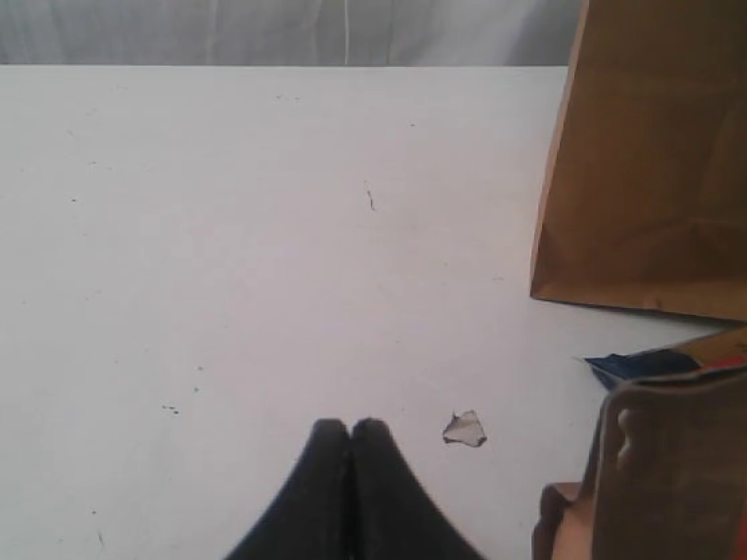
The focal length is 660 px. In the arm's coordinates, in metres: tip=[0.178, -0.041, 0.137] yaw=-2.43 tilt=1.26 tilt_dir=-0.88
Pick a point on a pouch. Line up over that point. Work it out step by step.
Pouch: at (686, 515)
Where the gripper would land: below the picture
Offset right in the picture ≈ 0.074 m
Offset up in the picture ≈ 0.008 m
Picture right, in the arm's axes = (cos(yaw), sin(yaw)) = (cos(-2.43), sin(-2.43)) = (-0.757, -0.653)
Picture up, in the arm's axes = (-sin(yaw), cos(yaw)) = (0.653, -0.757)
Move = offset right * picture right + offset up * picture up = 0.074 * (-0.757, -0.653) + 0.008 * (0.653, -0.757) = (-0.051, -0.054) m
Target = tip + move = (0.178, -0.041) + (-0.051, -0.054) = (0.127, -0.095) m
Length of the move = sqrt((-0.051)^2 + (-0.054)^2) = 0.074 m
Lined up before the move (within 0.02 m)? 0.074 >= 0.02, so no
